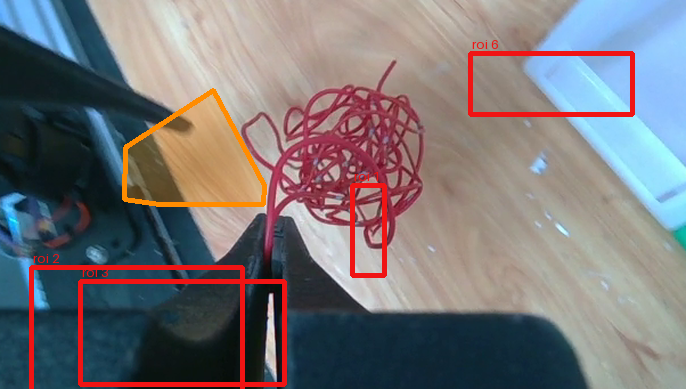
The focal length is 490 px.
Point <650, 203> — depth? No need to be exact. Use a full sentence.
The camera sees point <650, 203> at a depth of 28 cm.

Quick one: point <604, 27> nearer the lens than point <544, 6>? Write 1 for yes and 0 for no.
1

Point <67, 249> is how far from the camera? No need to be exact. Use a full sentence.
Measured from the camera, point <67, 249> is 40 cm away.

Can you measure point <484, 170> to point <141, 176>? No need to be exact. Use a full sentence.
The actual distance between point <484, 170> and point <141, 176> is close to 28 cm.

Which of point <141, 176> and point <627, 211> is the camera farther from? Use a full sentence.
From the camera's viewpoint, the farther of point <141, 176> and point <627, 211> is point <141, 176>.

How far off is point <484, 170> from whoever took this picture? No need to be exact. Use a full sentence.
From the look of it, point <484, 170> is 33 cm from the camera.

